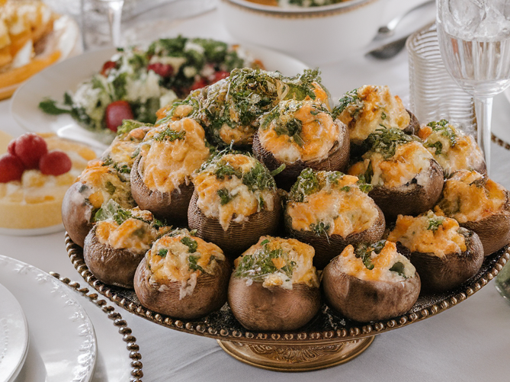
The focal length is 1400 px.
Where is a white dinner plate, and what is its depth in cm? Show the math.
Location: (85, 70)
Edge pixels: (11, 108), (301, 62)
Size in the image = √((301 - 11)² + (108 - 62)²) = 294 px
True size ≈ 26.3 cm
Distance from the camera = focal length · true size / size in the image = 1400 · 26.3 / 294 = 125.2 cm
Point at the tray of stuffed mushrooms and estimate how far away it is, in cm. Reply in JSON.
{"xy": [287, 220], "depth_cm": 88.3}
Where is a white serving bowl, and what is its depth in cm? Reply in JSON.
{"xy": [314, 21], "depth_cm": 125.3}
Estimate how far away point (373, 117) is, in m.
0.929
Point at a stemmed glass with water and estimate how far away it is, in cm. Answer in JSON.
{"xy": [484, 8], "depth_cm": 96.8}
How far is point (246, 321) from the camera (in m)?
0.850
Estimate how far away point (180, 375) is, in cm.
93.3
